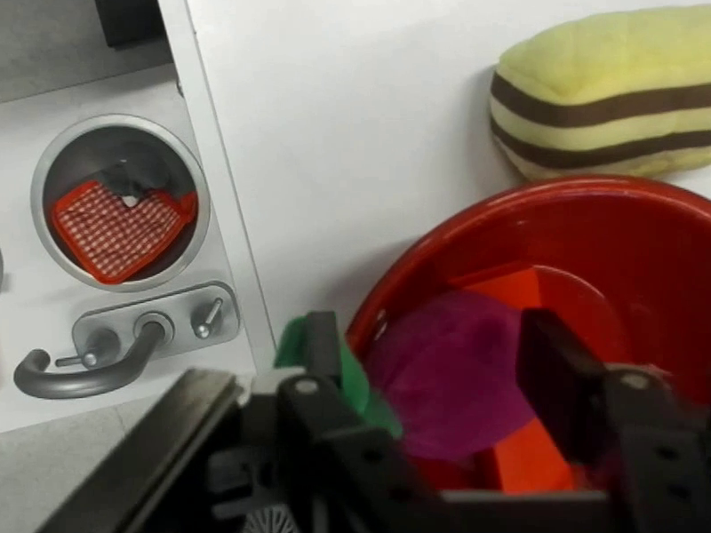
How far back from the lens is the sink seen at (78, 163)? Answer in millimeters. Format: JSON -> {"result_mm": 596}
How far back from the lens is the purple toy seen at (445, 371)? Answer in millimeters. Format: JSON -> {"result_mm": 190}
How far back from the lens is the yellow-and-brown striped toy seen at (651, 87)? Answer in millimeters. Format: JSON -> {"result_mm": 189}
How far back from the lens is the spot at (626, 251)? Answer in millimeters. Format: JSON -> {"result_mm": 214}
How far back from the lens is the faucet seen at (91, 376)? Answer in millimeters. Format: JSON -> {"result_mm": 463}
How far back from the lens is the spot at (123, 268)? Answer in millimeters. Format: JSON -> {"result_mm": 598}
